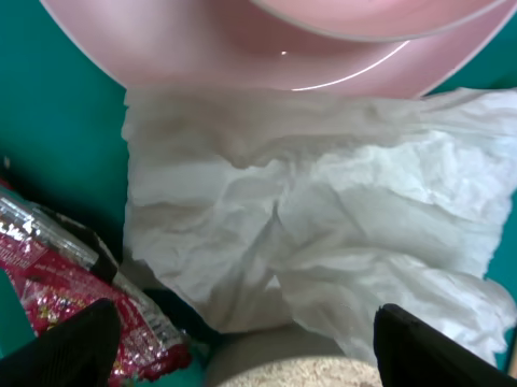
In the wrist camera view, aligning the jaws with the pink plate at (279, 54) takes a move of 0.5 in to the right and 2.4 in up.
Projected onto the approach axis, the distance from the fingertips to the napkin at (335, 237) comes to 1.7 in.
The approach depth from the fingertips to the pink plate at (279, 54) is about 3.0 in.
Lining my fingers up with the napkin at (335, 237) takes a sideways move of 1.4 in to the right.
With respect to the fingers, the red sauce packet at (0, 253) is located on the left.
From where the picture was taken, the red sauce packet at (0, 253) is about 5.3 in away.
